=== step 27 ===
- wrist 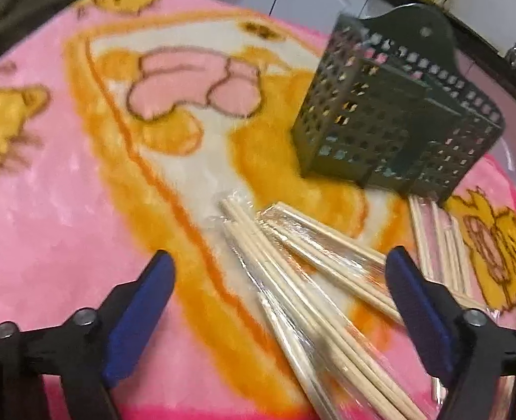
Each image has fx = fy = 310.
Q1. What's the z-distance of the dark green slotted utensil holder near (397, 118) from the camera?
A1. 20.9 centimeters

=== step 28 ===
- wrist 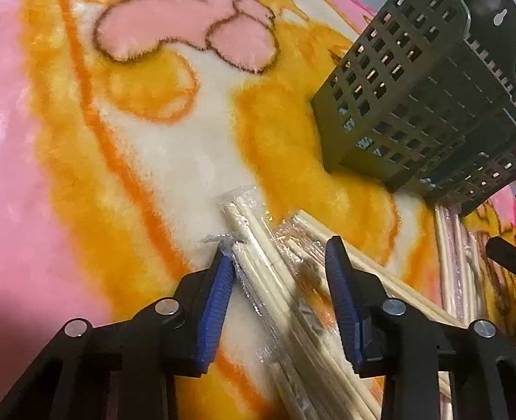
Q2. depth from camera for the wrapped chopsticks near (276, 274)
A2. 12.7 centimeters

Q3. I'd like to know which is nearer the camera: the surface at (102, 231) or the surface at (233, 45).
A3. the surface at (102, 231)

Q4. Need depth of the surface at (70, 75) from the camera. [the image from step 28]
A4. 11.9 centimeters

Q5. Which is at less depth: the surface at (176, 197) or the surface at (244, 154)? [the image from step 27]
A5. the surface at (176, 197)

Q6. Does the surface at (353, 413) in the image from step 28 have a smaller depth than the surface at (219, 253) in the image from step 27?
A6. yes

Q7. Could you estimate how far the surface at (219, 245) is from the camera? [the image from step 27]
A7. 17.9 centimeters

